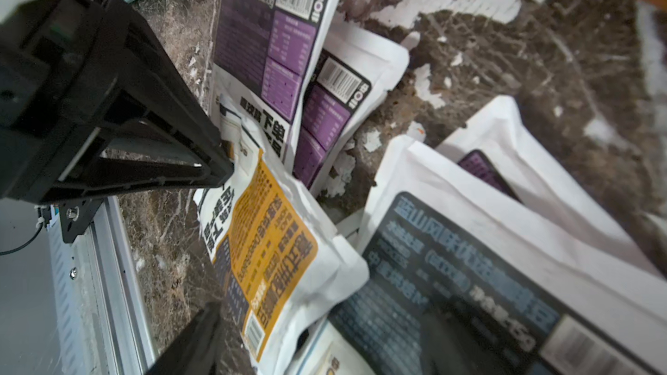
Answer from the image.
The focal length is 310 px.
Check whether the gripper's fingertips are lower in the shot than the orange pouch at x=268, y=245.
yes

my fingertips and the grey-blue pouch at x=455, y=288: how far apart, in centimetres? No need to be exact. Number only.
4

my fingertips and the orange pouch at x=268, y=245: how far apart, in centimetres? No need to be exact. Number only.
4

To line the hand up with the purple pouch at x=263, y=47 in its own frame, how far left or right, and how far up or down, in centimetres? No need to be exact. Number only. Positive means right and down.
[-3, -6]

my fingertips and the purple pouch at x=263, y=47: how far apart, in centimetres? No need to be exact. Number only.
11

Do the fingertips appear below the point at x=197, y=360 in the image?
no

